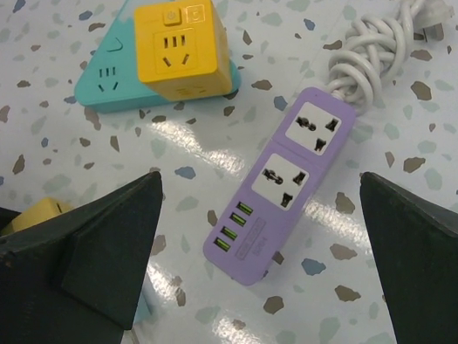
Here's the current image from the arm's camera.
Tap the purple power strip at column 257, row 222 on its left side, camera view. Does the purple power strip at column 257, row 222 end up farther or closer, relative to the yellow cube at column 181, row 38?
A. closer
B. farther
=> B
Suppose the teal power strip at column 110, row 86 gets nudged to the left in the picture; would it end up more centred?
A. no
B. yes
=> A
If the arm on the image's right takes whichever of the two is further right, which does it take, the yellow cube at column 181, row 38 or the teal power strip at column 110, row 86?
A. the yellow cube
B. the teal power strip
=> A
